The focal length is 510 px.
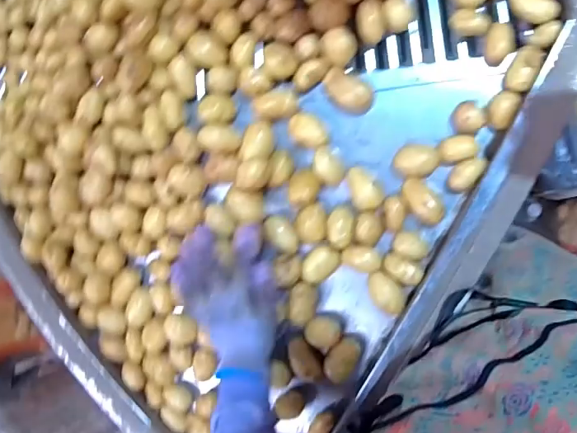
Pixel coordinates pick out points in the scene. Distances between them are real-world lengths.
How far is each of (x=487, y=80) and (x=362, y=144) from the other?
16.6 cm

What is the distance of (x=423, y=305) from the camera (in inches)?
21.62

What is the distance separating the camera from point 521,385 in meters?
0.281

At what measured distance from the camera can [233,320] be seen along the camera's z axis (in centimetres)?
58.7

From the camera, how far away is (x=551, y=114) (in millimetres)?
482

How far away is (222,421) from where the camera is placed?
1.715 feet

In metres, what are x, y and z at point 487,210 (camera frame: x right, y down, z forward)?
(0.213, -0.004, 0.516)

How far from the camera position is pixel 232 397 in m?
0.522

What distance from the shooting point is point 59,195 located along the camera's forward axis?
66.9 cm

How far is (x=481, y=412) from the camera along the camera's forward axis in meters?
0.295

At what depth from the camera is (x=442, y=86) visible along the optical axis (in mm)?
548

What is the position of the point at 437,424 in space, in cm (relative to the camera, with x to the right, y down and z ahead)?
(8.7, 13.6, 29.6)

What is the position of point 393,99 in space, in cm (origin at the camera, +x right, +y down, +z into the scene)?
(12.1, -13.7, 57.4)
